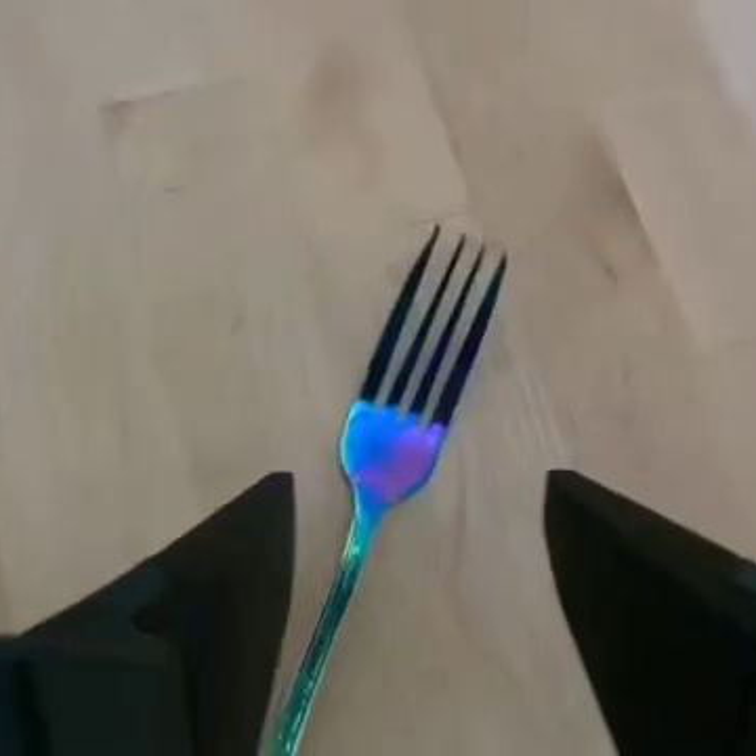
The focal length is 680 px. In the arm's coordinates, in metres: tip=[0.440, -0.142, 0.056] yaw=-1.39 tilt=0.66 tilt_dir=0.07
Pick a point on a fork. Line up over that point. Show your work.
Fork: pixel (402, 400)
Going straight down, the gripper lands at: (374, 529)
Gap right in the image ≈ 0.007 m
Gap up in the image ≈ 0.032 m
Image right, in the arm's axes = (cos(yaw), sin(yaw)) = (cos(-1.39), sin(-1.39)) = (0.180, -0.984)
Image up, in the arm's axes = (-sin(yaw), cos(yaw)) = (0.984, 0.180)
Move = gap right * image right + gap up * image up = 0.007 * (0.180, -0.984) + 0.032 * (0.984, 0.180) = (0.033, -0.001) m
Goal = tip + move = (0.440, -0.142) + (0.033, -0.001) = (0.473, -0.143) m
Distance to move = sqrt(0.033^2 + (-0.001)^2) = 0.033 m
Lined up already (within 0.02 m)? 0.033 >= 0.02, so no
